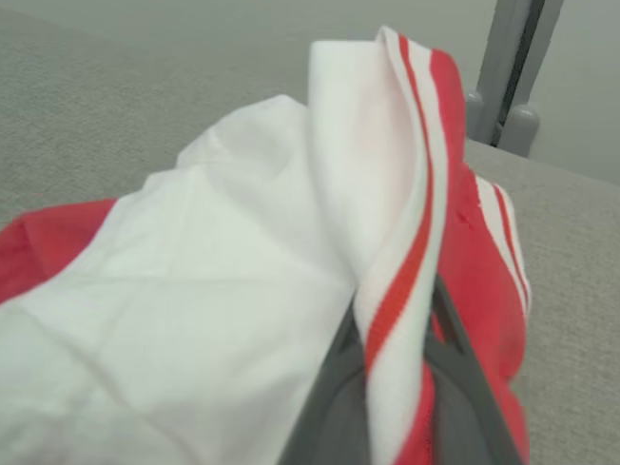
Does the gap between the lens and the spot at pixel <212, 48> exceed 200 centimetres?
[A] No
[B] Yes
A

Seen from the camera, which is farther off, the spot at pixel <576, 353> or the spot at pixel <573, 79>?
[A] the spot at pixel <573, 79>
[B] the spot at pixel <576, 353>
A

depth check: the spot at pixel <429, 32> beyond the spot at pixel <10, 176>?
[A] No
[B] Yes
B

I want to know how far the spot at pixel <80, 124> is from the camera.
[A] 52.2 centimetres
[B] 29.9 centimetres
B

